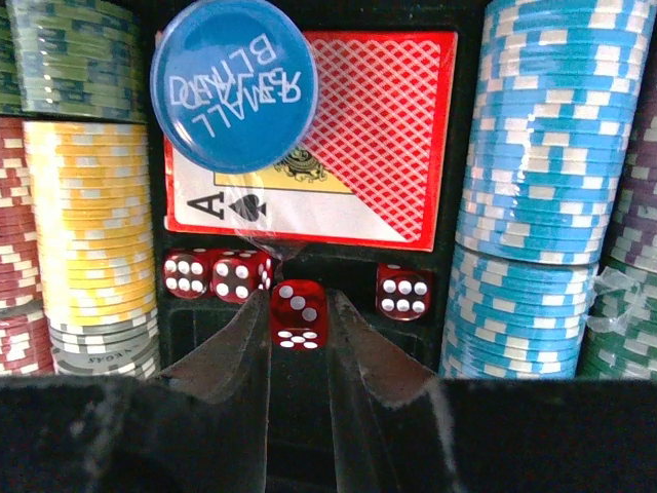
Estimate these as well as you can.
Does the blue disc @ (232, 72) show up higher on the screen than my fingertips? yes
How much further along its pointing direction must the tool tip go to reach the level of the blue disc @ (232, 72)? around 3.9 centimetres
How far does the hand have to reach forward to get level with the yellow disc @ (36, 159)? around 2.8 centimetres
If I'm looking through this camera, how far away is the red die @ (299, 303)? around 13.9 centimetres
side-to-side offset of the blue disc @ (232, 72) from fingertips left 2.0 centimetres
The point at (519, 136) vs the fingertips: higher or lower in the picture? higher
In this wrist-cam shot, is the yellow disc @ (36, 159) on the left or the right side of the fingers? left
